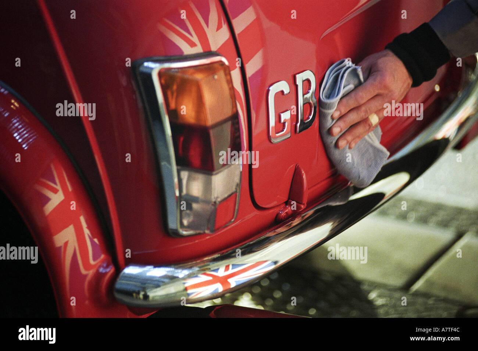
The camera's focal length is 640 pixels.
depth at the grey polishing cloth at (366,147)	1001 millimeters
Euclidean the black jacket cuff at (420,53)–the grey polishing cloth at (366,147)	177 millimeters
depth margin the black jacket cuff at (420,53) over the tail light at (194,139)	250 millimeters
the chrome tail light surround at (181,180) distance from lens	785 millimeters
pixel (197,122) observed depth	764 millimeters
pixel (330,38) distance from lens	910 millimeters
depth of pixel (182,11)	750 millimeters
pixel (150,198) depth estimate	794 millimeters
